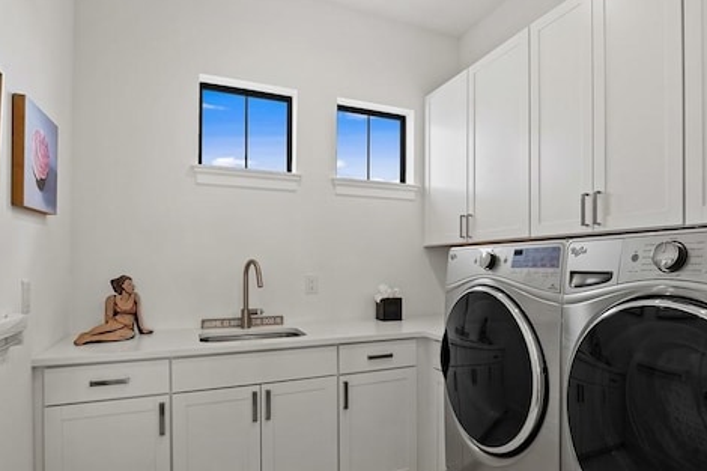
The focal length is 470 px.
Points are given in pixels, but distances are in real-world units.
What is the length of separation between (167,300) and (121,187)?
61cm

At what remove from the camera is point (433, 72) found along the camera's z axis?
324cm

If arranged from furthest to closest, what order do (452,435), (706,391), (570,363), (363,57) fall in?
(363,57)
(452,435)
(570,363)
(706,391)

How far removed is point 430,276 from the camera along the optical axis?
3143 mm

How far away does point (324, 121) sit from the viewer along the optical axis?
292 centimetres

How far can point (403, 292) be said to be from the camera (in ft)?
10.0

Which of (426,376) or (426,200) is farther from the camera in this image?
(426,200)

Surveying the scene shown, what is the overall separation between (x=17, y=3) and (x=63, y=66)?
639mm

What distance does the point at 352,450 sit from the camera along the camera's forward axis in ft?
7.41

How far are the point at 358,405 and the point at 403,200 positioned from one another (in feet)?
4.50

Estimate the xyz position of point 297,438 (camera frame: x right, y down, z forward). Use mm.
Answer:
(-255, 945, 2158)

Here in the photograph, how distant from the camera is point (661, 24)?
1543 millimetres

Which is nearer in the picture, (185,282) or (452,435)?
(452,435)

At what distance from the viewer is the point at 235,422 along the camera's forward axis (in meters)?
2.06

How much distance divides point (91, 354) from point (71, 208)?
0.86m

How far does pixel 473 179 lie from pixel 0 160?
201cm

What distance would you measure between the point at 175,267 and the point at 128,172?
528mm

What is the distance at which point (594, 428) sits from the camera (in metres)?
1.18

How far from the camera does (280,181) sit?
2.79 meters

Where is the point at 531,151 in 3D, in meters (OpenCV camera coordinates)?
(0.83, -0.39, 2.12)

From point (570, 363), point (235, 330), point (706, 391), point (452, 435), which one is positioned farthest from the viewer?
point (235, 330)

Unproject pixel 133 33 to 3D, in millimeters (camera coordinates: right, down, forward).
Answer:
(-1112, -1024, 2583)

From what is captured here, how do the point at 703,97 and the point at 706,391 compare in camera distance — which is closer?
the point at 706,391
